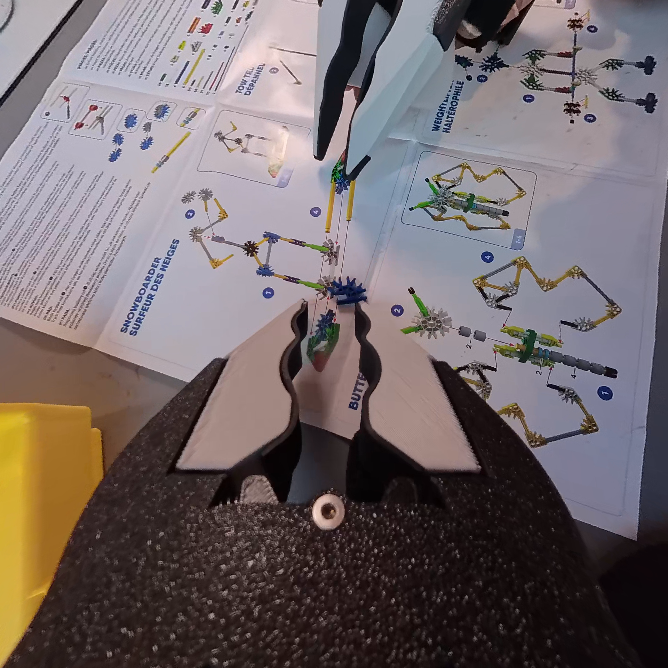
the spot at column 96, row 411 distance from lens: 15.6 cm.
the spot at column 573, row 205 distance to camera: 16.2 cm.
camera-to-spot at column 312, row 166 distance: 18.4 cm.
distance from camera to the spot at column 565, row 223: 16.0 cm.
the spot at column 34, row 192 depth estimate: 19.7 cm.
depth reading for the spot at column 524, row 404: 14.0 cm.
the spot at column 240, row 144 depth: 19.2 cm.
